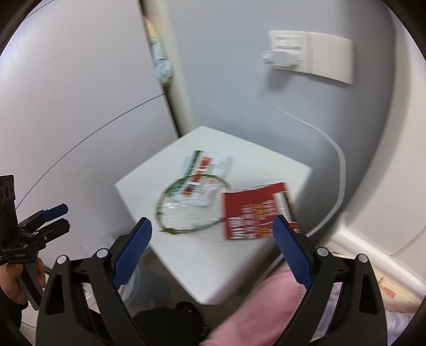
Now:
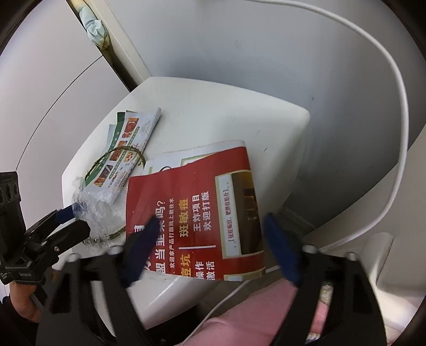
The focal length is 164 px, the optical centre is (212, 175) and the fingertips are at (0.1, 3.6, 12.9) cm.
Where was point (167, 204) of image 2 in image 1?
[251, 206]
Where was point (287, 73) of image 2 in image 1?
[302, 147]
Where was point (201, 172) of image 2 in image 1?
[267, 192]
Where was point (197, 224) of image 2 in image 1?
[269, 213]
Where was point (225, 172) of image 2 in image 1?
[279, 191]
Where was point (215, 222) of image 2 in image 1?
[277, 211]
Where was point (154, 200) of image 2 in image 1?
[242, 204]
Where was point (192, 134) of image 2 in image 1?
[255, 174]
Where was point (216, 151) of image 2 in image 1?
[273, 183]
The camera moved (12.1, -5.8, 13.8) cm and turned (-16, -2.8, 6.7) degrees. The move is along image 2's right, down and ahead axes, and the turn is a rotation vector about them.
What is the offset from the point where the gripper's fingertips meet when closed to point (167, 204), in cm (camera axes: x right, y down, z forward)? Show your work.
Same point in image 1: (251, 206)
Lens distortion: small
With the camera's turn undone = (251, 206) rotated by (16, 2.8, -6.7) degrees = (260, 155)
Parallax in x = 260 − 167 = 93 px
Pixels from centre = 260 − 212 = 48 px
Depth = (focal length × move right − pixels from centre × move ahead) / parallax = (164 × 12.1 − 48 × 13.8) / 93 = (1984.4 − 662.4) / 93 = 1322 / 93 = 14.2 cm
Right of the camera = (x − centre x) × depth / focal length = (167 − 212) × 14.2 / 164 = -3.9 cm
Down from the camera = (y − centre y) × depth / focal length = (204 − 175) × 14.2 / 164 = 2.5 cm
Offset = (right, down, depth) − fingertips = (-3.9, 2.5, 14.2) − (0.1, 3.6, 12.9) = (-4.0, -1.1, 1.3) cm
Would closing now pinch that exact spot? no
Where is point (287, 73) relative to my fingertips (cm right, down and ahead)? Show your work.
Same point in image 1: (302, 147)
Lens distortion: too large to triangulate
Depth by eye ≈ 16.4 cm
Right of the camera ≈ 9.7 cm
Down from the camera ≈ -13.1 cm
Offset = (right, down, depth) − fingertips = (9.7, -13.1, 16.4) − (0.1, 3.6, 12.9) = (9.6, -16.7, 3.5) cm
Would closing now pinch that exact spot? no
